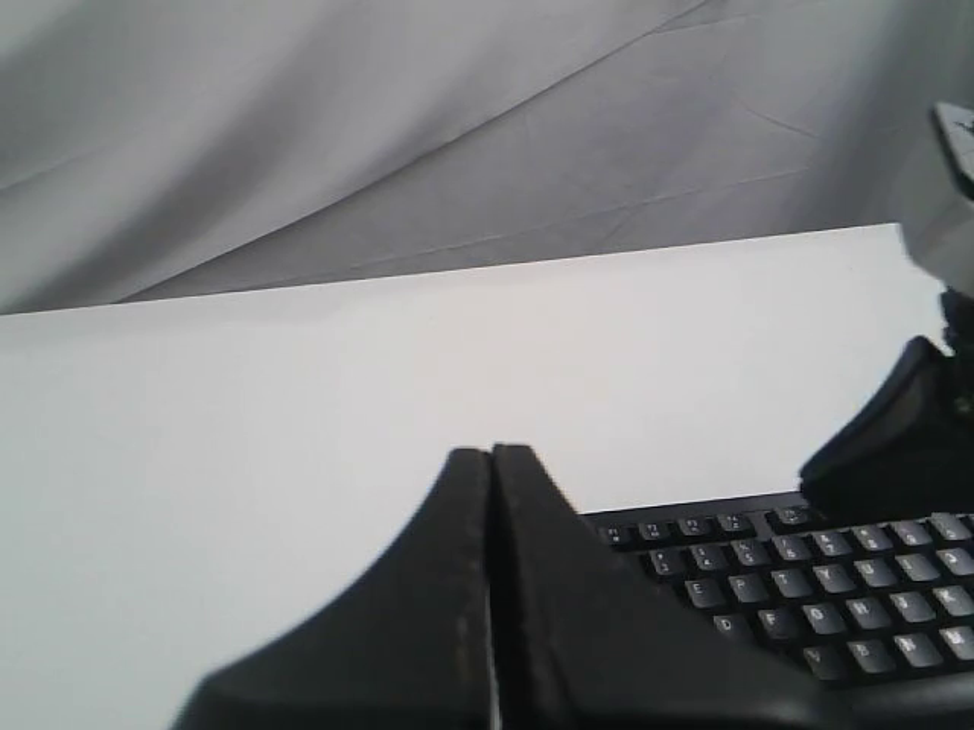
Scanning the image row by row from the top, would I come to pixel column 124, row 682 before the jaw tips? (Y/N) N
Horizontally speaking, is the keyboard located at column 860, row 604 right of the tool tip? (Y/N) Y
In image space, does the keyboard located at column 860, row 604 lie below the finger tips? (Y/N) Y
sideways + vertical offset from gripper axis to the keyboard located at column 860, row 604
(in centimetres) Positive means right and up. [15.8, -14.9]
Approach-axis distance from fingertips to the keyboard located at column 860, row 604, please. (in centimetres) 15.9
